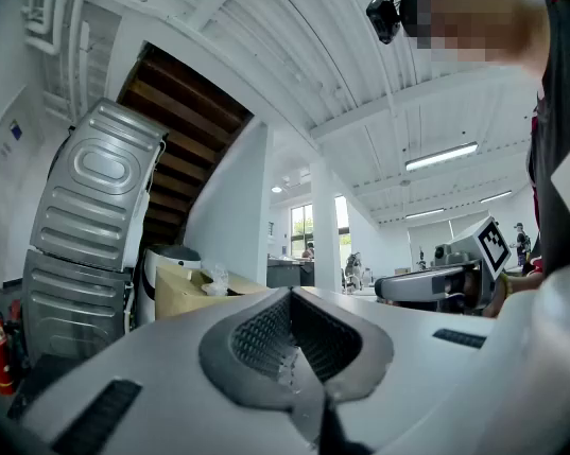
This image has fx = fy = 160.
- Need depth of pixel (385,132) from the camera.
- It's about 175.6cm away.
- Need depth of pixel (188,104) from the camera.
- It's about 116.2cm away.
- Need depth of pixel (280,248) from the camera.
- It's about 414.3cm away.
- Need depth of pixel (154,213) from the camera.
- It's about 178.6cm away.
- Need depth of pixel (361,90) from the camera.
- It's about 124.3cm away.
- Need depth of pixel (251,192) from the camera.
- It's about 138.0cm away.
